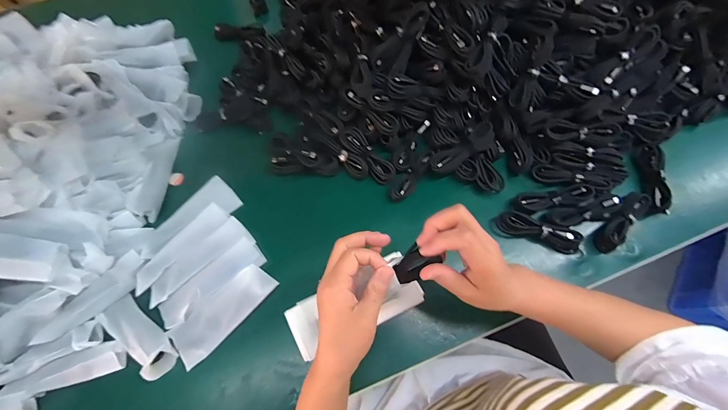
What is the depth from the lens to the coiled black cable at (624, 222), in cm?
45.3
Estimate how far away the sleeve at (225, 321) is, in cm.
42.7
